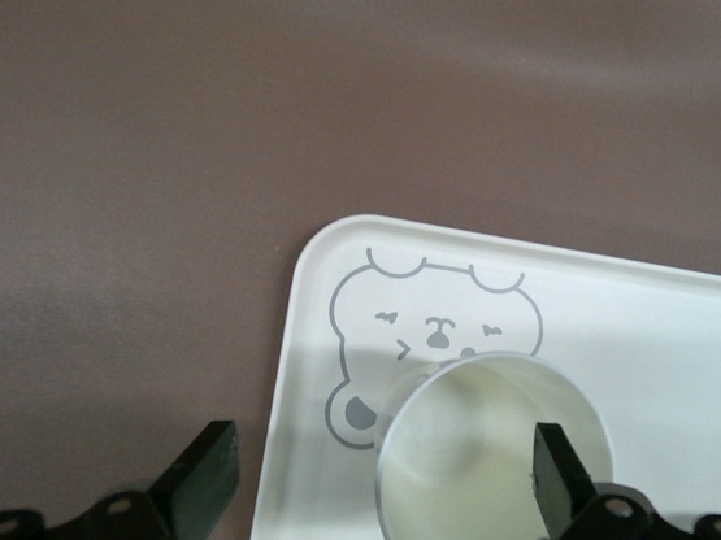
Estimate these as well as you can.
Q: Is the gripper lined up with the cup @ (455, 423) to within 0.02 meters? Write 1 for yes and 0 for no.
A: 0
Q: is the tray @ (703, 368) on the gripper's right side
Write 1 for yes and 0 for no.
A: 1
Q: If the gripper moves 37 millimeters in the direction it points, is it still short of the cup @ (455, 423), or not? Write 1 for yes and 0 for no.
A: 1
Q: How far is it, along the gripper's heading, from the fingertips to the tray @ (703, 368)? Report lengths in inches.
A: approximately 3.9 inches
